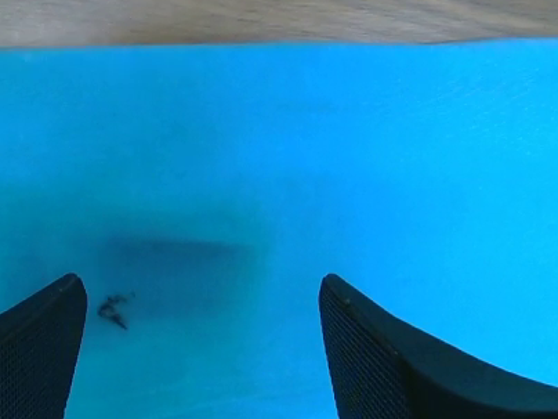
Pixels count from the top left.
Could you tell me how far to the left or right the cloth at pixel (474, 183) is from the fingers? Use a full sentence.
Lining my fingers up with the cloth takes a sideways move of 9.2 centimeters to the right.
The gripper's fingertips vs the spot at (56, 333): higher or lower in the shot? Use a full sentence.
The gripper's fingertips are higher in the shot.
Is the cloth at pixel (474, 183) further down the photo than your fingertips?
No.
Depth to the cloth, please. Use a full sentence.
Seen from the camera, the cloth lies at a depth of 18.3 centimeters.
